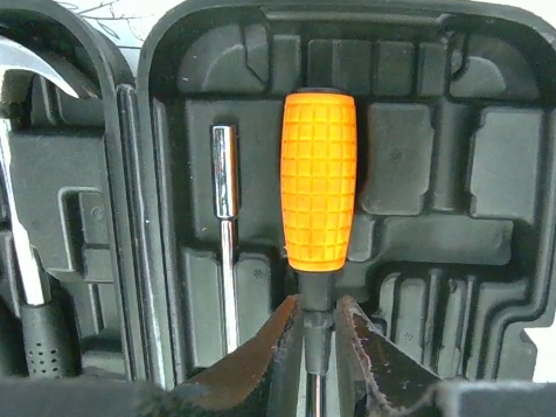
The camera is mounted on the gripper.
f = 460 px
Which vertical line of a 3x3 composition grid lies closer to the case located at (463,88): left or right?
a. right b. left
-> a
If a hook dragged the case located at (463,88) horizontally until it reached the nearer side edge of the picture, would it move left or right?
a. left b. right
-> b
